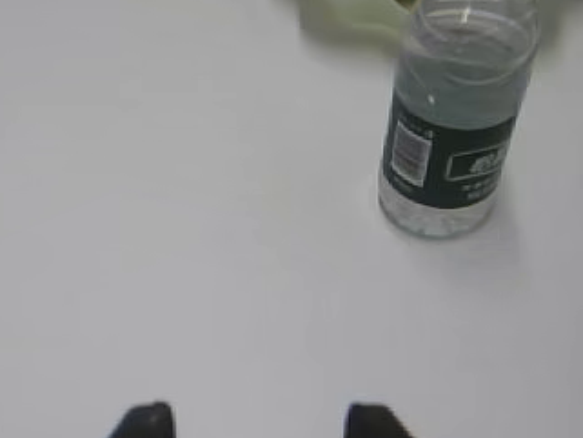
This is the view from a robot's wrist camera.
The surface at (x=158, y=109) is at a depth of 20.4 in.
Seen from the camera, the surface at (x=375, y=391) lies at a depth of 15.7 in.
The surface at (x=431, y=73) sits 15.4 in from the camera.
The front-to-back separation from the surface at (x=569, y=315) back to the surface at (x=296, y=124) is 3.3 in.
